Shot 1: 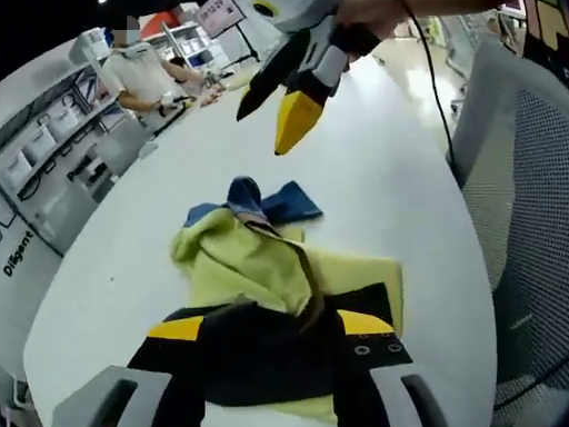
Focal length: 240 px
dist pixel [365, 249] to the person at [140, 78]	151 centimetres
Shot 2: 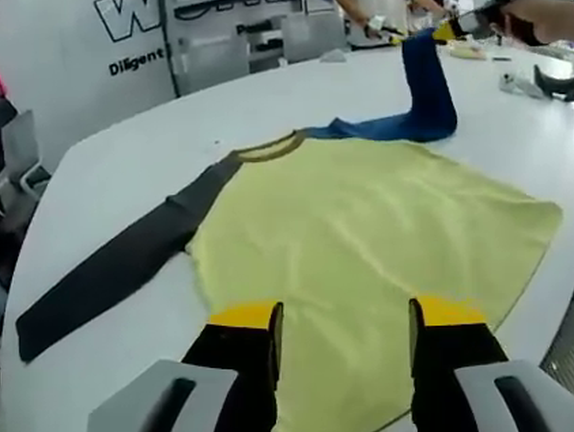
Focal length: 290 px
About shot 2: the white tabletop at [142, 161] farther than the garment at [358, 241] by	28 centimetres
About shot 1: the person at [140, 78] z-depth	106 centimetres
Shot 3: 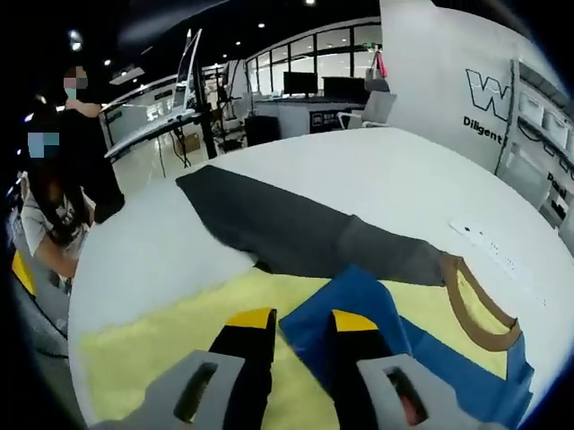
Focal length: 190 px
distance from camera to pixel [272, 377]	9 centimetres
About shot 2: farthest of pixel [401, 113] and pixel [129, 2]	pixel [129, 2]
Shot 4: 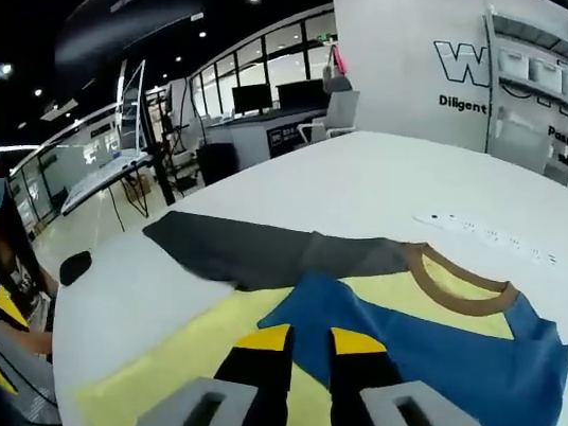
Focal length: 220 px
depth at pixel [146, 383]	13 centimetres
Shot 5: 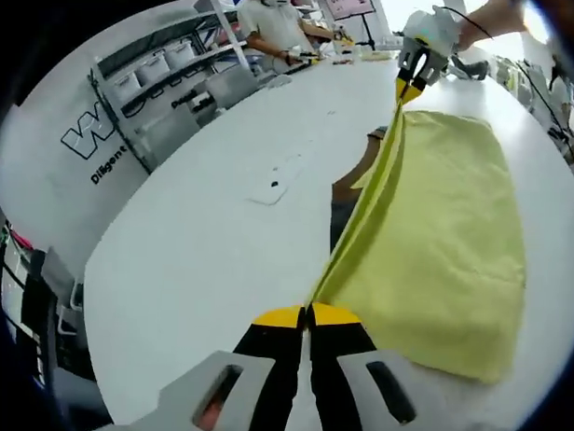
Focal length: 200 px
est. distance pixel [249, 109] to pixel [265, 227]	56 centimetres
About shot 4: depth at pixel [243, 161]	238 centimetres
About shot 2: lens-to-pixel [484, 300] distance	19 centimetres
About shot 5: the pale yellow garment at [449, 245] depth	12 centimetres
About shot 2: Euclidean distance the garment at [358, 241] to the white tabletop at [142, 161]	49 centimetres
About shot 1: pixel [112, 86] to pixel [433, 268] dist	166 centimetres
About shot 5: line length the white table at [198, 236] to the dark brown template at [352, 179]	20 centimetres
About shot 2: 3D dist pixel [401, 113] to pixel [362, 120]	8 centimetres
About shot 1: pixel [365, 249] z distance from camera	23 centimetres
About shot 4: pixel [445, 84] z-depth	155 centimetres
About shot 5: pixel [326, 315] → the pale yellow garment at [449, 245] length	11 centimetres
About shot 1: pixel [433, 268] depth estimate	18 centimetres
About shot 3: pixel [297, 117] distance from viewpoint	185 centimetres
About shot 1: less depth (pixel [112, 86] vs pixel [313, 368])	pixel [313, 368]
